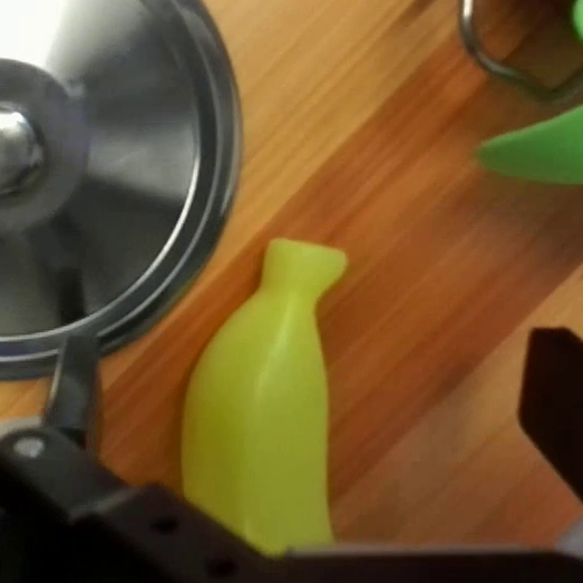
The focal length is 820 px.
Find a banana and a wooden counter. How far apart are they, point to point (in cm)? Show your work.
Banana: pixel (256, 407), depth ≈ 16.7 cm
Wooden counter: pixel (392, 162), depth ≈ 17.8 cm
Difference in the image plane ≈ 6.0 cm
Depth difference = 17.8 - 16.7 = 1.1 cm
Total distance = √(difference in the image plane² + depth difference²) = √(6.0² + 1.1²) = 6.1 cm
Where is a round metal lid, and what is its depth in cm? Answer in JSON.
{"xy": [123, 85], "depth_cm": 16.5}
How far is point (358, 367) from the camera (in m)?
0.189
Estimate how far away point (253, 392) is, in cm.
16.8
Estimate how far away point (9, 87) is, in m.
0.163
